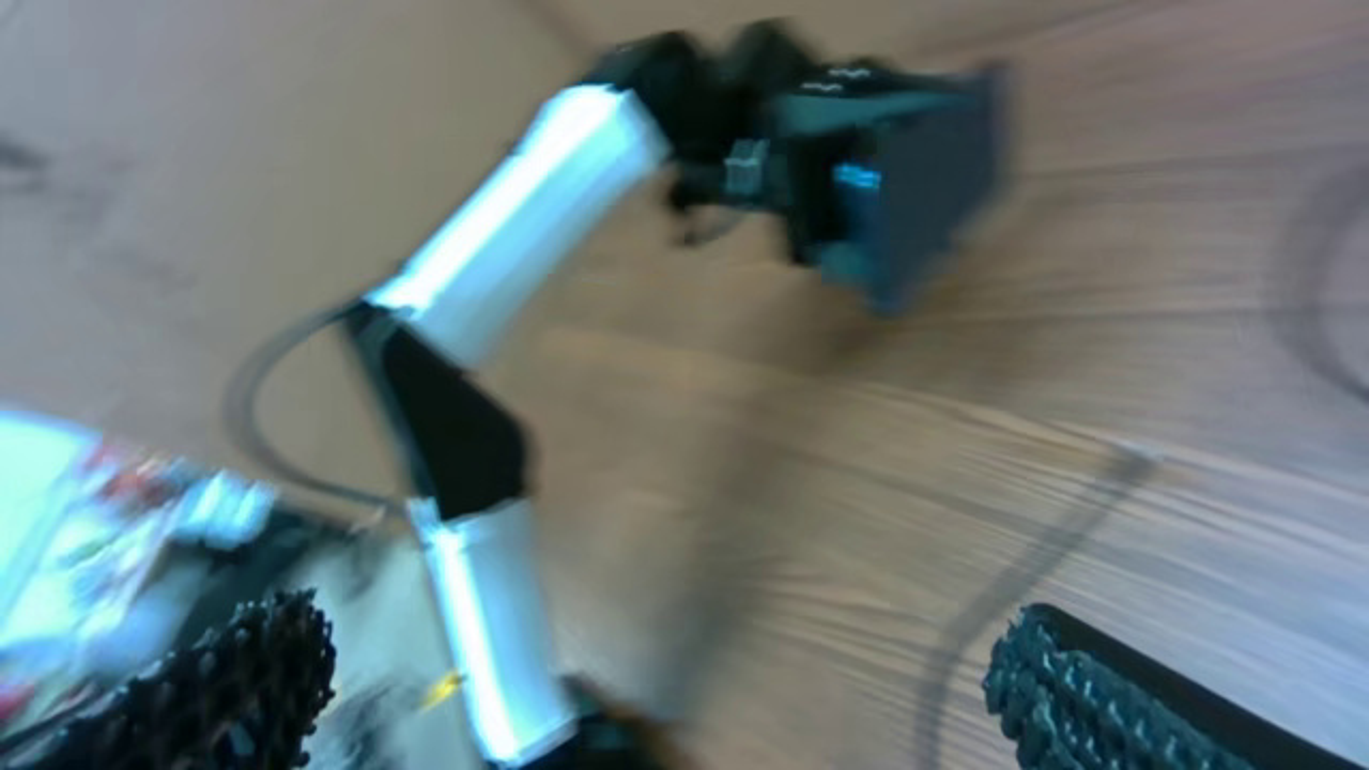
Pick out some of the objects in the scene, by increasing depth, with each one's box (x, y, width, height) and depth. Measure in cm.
1. black cable: [1266, 167, 103, 239]; 42.3 cm
2. black cable: [913, 445, 244, 325]; 43.9 cm
3. black cable: [222, 297, 180, 212]; 88.9 cm

